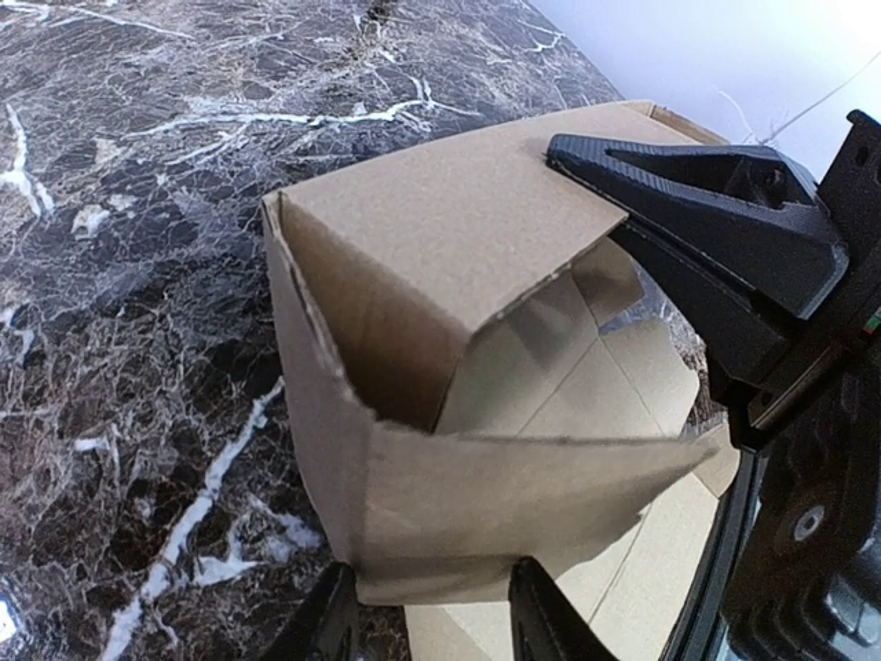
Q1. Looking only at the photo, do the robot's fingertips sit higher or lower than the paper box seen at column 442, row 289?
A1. Lower.

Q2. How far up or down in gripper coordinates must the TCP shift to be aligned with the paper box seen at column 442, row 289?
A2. 63mm up.

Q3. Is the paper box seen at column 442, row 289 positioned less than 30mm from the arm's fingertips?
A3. No.

